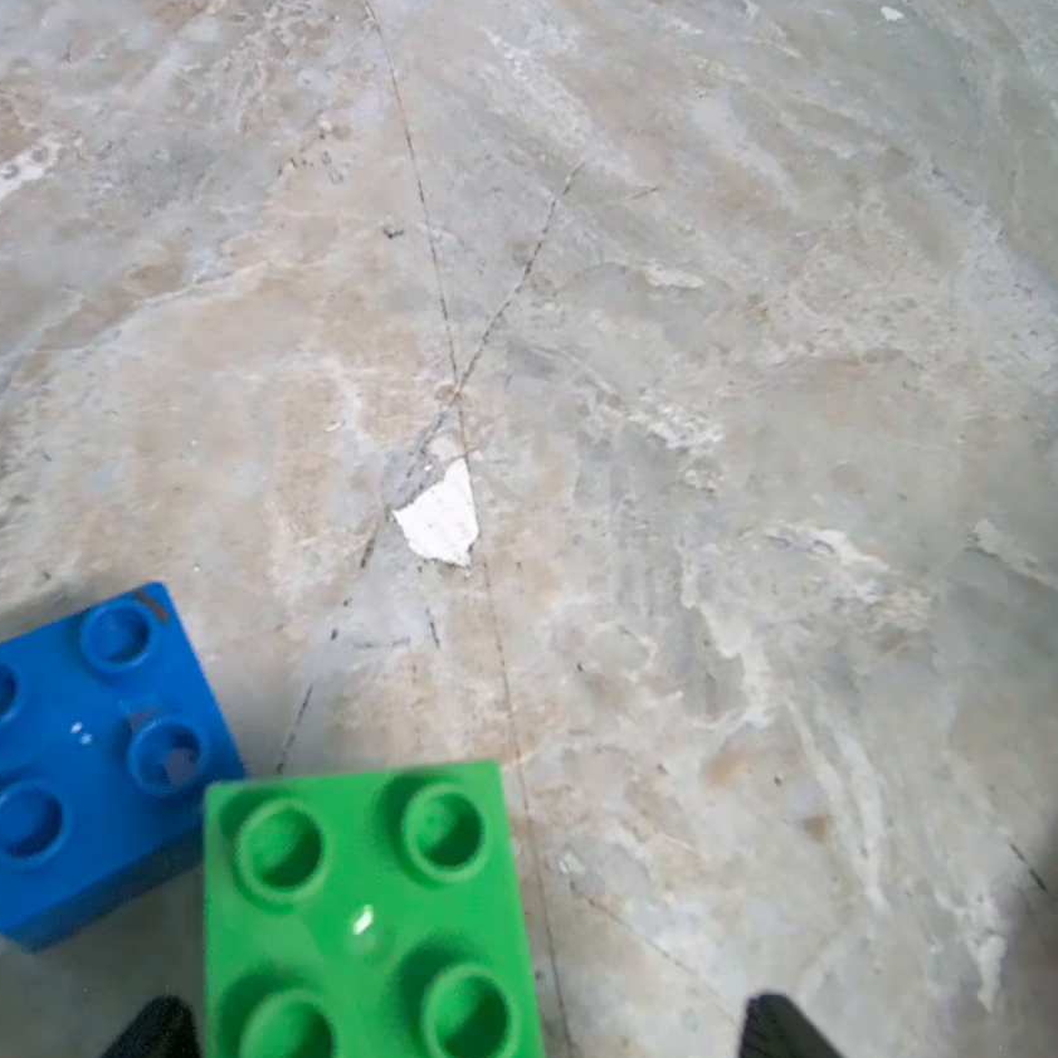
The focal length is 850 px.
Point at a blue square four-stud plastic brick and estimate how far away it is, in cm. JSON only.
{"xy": [86, 750], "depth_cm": 10.5}
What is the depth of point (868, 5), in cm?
27.8
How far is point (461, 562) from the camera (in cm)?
15.2
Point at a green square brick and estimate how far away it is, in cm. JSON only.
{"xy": [371, 970], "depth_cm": 8.4}
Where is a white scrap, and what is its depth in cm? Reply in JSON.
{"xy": [438, 518], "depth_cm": 15.5}
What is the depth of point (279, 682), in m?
0.134
